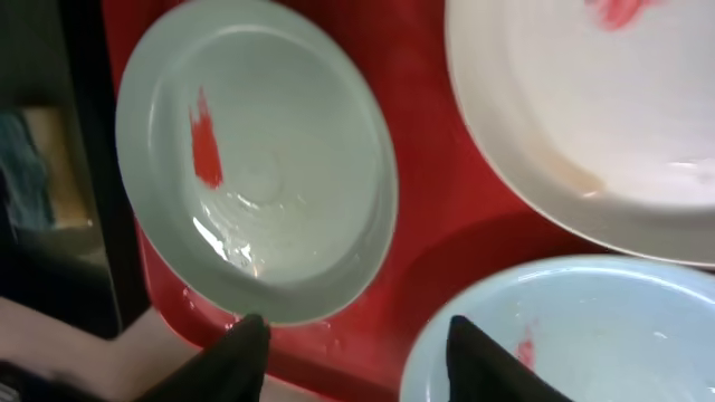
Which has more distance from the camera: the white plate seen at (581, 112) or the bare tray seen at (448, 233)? the bare tray
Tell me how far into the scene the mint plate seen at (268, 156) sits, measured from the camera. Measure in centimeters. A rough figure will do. 22 cm
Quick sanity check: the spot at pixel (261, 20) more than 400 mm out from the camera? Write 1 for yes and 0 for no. 0
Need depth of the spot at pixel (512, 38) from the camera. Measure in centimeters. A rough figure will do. 14 cm
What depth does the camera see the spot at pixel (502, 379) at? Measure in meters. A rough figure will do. 0.06 m
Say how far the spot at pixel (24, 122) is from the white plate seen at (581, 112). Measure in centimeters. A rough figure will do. 35 cm
